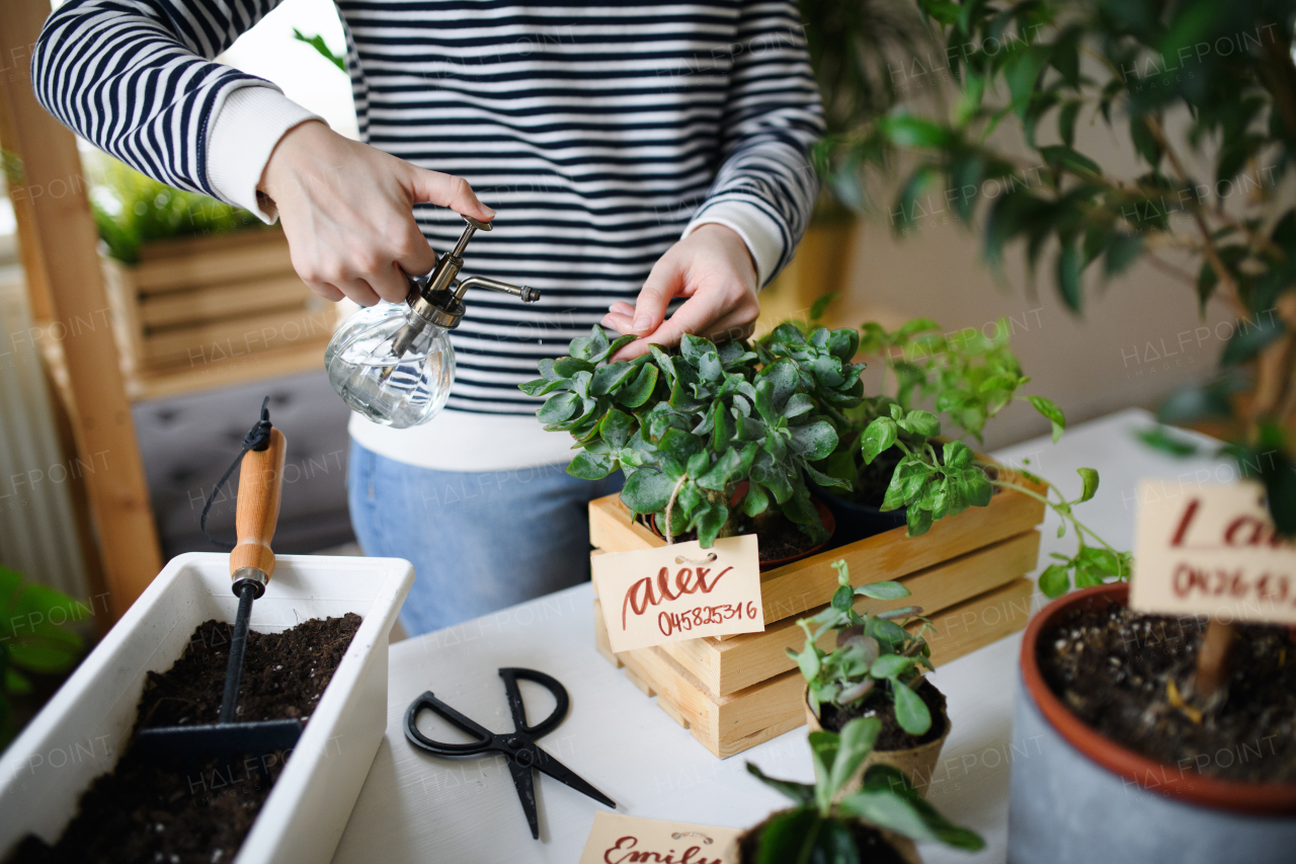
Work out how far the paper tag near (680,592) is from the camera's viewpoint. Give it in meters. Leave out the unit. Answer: 0.535
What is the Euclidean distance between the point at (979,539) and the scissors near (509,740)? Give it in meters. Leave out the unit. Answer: 0.316
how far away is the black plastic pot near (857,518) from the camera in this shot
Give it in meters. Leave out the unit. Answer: 0.612
